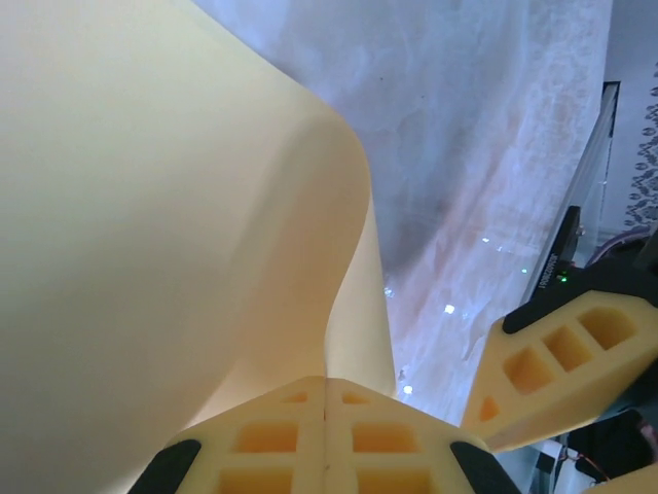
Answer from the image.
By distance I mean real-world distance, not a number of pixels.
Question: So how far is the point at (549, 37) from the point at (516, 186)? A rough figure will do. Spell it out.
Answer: Nine centimetres.

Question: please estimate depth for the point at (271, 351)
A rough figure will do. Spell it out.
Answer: Eleven centimetres.

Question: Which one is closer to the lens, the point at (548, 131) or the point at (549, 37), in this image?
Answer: The point at (549, 37).

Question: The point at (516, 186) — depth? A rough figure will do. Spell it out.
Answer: Twenty-six centimetres.

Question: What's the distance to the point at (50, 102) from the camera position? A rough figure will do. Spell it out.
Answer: Six centimetres.

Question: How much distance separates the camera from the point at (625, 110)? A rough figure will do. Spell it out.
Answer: Fifty-five centimetres.

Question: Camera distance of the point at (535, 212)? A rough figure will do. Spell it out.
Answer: Thirty-two centimetres.

